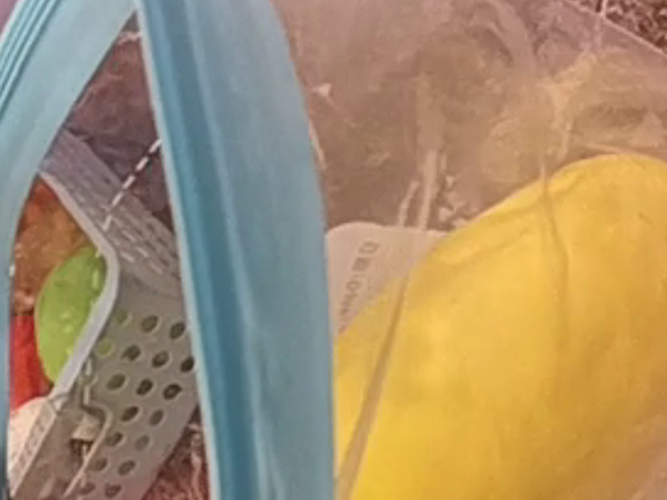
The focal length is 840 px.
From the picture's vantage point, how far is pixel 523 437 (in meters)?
0.136

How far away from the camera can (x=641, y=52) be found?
281 millimetres

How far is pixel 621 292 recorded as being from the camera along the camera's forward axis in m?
0.146

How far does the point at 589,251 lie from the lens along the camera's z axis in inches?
5.76

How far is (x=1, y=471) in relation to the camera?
0.408 feet

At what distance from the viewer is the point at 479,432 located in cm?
13.5

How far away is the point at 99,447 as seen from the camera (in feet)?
1.138

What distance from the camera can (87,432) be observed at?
0.340 meters

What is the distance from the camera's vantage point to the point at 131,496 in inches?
14.36
